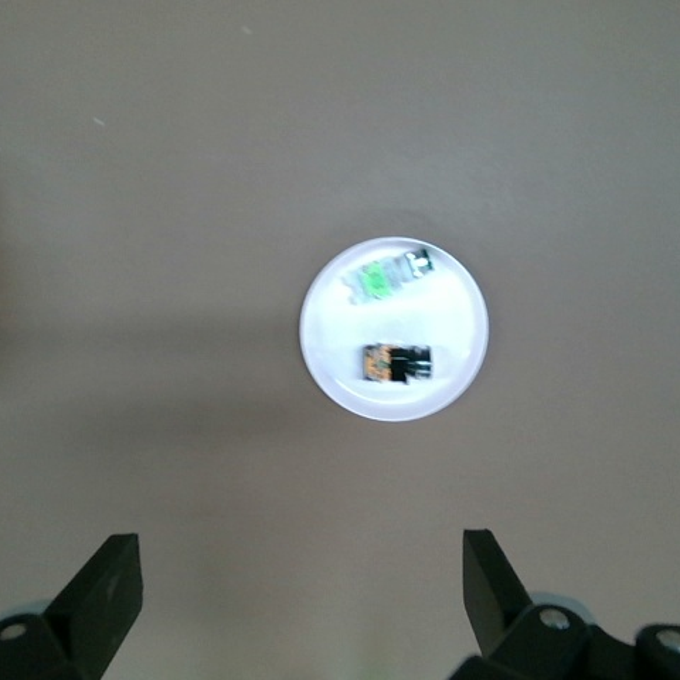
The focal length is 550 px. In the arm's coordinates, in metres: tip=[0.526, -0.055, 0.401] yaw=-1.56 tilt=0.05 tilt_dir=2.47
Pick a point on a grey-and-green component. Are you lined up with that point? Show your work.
Grey-and-green component: pixel (391, 275)
Spot straight below the gripper: (334, 341)
Error right in the picture ≈ 0.056 m
Error up in the picture ≈ 0.066 m
Picture right, in the arm's axes = (cos(yaw), sin(yaw)) = (cos(-1.56), sin(-1.56)) = (0.011, -1.000)
Picture up, in the arm's axes = (-sin(yaw), cos(yaw)) = (1.000, 0.011)
Move = error right · picture right + error up · picture up = 0.056 · (0.011, -1.000) + 0.066 · (1.000, 0.011) = (0.067, -0.055) m
New position = tip + move = (0.526, -0.055) + (0.067, -0.055) = (0.593, -0.110) m
Distance to move = √(0.067² + (-0.055)²) = 0.087 m
Lined up (within 0.02 m)? 0.087 ≥ 0.02, so no
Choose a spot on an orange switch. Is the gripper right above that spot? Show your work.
Orange switch: pixel (395, 364)
Spot straight below the gripper: (334, 341)
Error right in the picture ≈ 0.061 m
Error up in the picture ≈ -0.021 m
Picture right, in the arm's axes = (cos(yaw), sin(yaw)) = (cos(-1.56), sin(-1.56)) = (0.011, -1.000)
Picture up, in the arm's axes = (-sin(yaw), cos(yaw)) = (1.000, 0.011)
Move = error right · picture right + error up · picture up = 0.061 · (0.011, -1.000) + (-0.021) · (1.000, 0.011) = (-0.020, -0.061) m
New position = tip + move = (0.526, -0.055) + (-0.020, -0.061) = (0.506, -0.116) m
Distance to move = √((-0.020)² + (-0.061)²) = 0.064 m
Lined up (within 0.02 m)? 0.064 ≥ 0.02, so no
